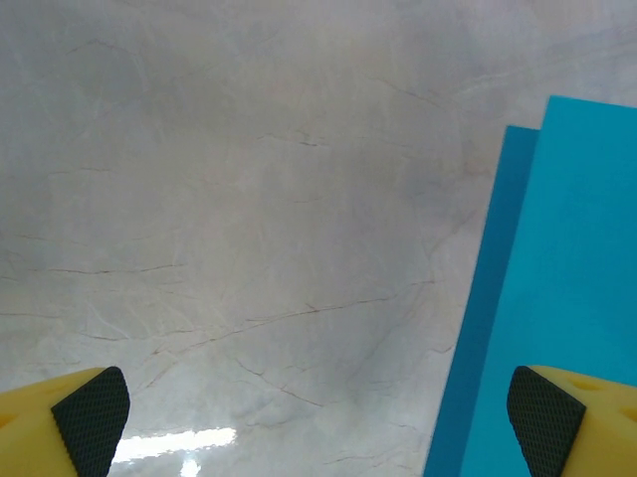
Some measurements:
**how far do my fingers have to go to hit the paper at x=557, y=268, each way
(in m) Answer in JSON. Count right and up and forward as positive.**
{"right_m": 0.08, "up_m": 0.01, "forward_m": 0.04}

